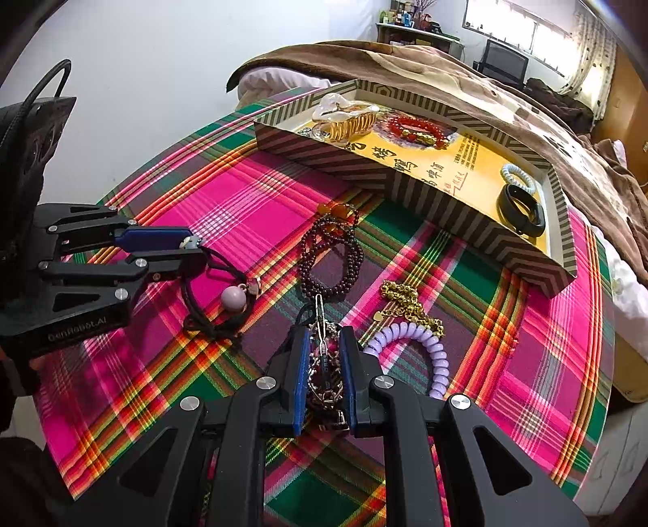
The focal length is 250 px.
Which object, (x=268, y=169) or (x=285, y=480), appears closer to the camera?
(x=285, y=480)

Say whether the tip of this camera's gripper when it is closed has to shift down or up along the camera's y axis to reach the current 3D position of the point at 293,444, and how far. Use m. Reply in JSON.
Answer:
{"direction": "down", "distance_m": 0.052}

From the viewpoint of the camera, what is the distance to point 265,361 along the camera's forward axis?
0.424ft

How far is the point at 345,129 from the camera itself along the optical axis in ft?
0.731

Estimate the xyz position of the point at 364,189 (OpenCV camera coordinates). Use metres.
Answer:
(0.036, -0.071, 0.204)

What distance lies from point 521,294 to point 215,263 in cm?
23.2

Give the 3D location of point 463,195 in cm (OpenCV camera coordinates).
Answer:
(13.3, -7.3, 20.1)

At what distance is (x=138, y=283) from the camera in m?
0.104

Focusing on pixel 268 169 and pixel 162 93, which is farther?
pixel 162 93

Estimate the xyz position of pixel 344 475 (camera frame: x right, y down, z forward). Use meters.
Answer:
(0.012, 0.104, 0.095)

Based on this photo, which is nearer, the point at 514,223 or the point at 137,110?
the point at 514,223

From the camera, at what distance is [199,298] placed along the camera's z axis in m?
0.149

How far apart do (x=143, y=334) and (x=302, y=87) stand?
1.518 feet

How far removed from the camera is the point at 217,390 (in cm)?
11.9

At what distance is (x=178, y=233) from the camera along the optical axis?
0.156 m

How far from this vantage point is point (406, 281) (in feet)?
0.514

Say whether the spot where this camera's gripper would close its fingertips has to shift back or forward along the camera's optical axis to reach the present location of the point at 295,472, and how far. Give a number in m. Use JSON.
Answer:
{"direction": "back", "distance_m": 0.033}

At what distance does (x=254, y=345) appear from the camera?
13.4cm

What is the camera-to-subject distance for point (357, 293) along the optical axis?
0.152 m

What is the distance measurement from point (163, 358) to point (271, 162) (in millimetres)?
197

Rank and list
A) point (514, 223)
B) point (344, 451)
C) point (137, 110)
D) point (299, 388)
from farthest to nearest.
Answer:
point (137, 110), point (514, 223), point (344, 451), point (299, 388)

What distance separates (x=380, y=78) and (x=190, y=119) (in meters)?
1.061

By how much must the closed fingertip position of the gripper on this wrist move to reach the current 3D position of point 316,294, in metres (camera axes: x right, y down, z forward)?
(-0.005, -0.023, 0.019)

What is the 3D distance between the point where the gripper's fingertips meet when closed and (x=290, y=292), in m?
0.040

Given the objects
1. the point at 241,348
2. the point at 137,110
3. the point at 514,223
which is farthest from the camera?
the point at 137,110

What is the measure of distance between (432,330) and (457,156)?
217 millimetres

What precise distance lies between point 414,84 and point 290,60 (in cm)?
35.4
